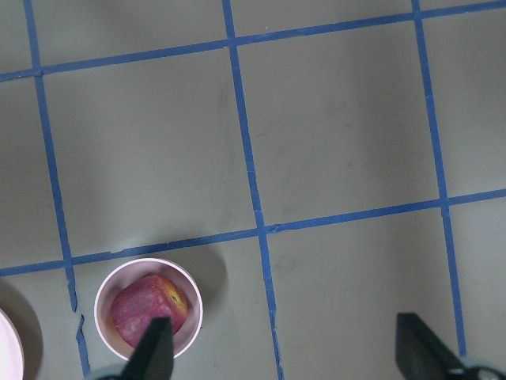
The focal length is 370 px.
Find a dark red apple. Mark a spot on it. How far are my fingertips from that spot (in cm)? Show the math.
Where the fingertips would meet: at (281, 323), depth: about 16.0 cm
Dark red apple: at (152, 297), depth: about 42.2 cm
Ahead = object depth - fingertip depth = 42.2 - 16.0 = 26.2 cm
Right of the fingertips: about -12.9 cm
Down from the fingertips: about 6.4 cm
Straight-line distance = sqrt(ahead^2 + right^2 + down^2) = sqrt(26.2^2 + (-12.9)^2 + 6.4^2) = 29.9 cm
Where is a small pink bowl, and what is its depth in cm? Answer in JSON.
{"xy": [127, 273], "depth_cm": 44.6}
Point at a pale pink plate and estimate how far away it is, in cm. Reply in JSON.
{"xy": [11, 351], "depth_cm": 44.8}
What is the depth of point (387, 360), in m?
0.47
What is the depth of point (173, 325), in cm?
42.6
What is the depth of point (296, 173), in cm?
46.0
